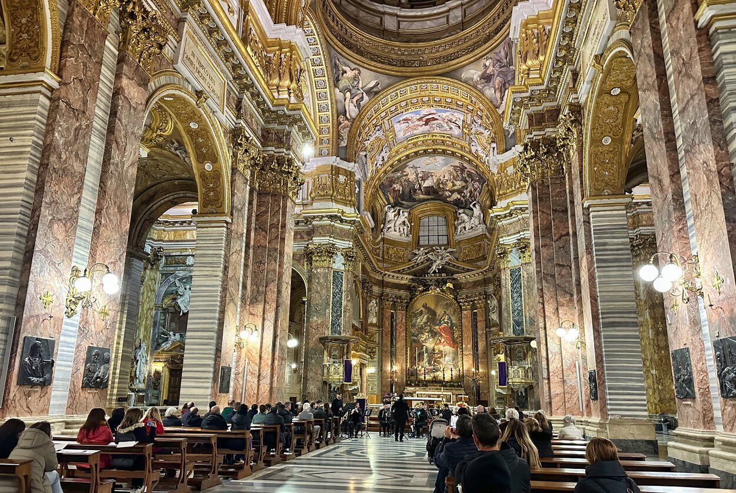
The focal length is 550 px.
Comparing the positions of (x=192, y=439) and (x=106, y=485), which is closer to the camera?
(x=106, y=485)

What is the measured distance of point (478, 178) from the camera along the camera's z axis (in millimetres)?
34531

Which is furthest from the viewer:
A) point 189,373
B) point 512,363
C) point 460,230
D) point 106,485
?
point 460,230

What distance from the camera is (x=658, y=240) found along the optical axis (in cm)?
783

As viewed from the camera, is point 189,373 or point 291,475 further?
point 189,373

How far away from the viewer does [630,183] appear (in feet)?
55.8

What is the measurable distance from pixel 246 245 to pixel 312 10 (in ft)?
40.3

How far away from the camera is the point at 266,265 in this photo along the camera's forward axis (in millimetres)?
15969

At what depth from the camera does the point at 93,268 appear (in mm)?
8539

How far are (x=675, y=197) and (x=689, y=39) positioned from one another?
1.99 metres

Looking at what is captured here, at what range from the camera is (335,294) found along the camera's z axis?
24.8 metres

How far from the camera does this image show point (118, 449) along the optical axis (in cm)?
611

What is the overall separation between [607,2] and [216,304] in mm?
10674

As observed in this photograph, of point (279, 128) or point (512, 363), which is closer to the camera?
point (279, 128)

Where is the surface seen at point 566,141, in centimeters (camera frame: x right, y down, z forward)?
(493, -261, 1366)

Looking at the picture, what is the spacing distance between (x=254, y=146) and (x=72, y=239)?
26.9 feet

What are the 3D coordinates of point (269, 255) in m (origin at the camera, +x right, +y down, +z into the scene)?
(-2.90, 0.28, 16.16)

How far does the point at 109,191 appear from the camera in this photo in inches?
354

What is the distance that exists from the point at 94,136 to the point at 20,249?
88.7 inches

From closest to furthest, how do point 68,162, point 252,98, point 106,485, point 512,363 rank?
point 106,485 < point 68,162 < point 252,98 < point 512,363

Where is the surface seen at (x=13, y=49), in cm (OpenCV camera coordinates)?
(-517, -288, 802)

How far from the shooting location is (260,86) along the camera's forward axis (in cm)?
1547

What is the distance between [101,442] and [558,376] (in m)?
11.0
